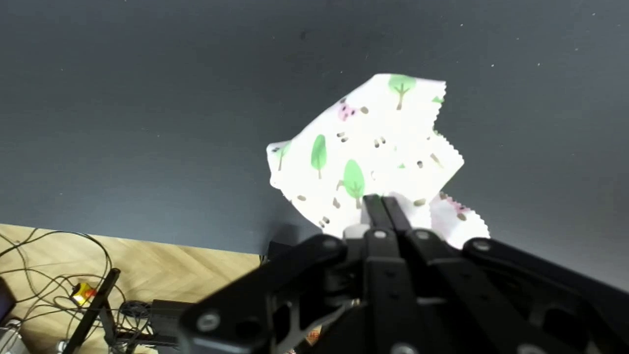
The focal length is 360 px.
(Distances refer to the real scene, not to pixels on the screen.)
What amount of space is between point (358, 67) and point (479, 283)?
0.316m

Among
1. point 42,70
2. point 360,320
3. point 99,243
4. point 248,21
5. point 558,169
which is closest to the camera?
point 360,320

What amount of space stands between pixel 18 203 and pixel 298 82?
1.431 ft

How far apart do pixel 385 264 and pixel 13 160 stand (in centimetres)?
53.9

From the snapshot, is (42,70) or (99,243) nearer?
(42,70)

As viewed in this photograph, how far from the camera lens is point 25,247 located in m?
1.661

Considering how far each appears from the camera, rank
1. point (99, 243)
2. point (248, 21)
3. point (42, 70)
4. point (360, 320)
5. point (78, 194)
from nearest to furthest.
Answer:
point (360, 320)
point (248, 21)
point (42, 70)
point (78, 194)
point (99, 243)

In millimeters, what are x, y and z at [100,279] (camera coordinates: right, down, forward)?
(-1077, 504, 1804)

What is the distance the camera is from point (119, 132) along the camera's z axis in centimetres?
42.9

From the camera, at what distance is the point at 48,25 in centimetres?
35.4

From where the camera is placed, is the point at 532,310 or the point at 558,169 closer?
the point at 532,310

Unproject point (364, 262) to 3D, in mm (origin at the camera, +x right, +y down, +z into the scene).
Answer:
(14, 25, 106)

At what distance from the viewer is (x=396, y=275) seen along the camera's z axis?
9.7cm

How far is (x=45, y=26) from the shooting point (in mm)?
354

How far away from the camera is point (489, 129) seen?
1.375 feet

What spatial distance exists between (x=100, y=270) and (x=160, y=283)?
11.40 inches

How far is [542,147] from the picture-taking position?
0.433 m

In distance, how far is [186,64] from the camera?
1.234 feet

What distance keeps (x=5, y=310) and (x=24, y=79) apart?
2.124 meters

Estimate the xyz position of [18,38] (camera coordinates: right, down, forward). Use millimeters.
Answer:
(-298, -141, 361)

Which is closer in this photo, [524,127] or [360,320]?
[360,320]

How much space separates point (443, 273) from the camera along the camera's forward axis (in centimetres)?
9.9

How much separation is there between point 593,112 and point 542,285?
0.402m
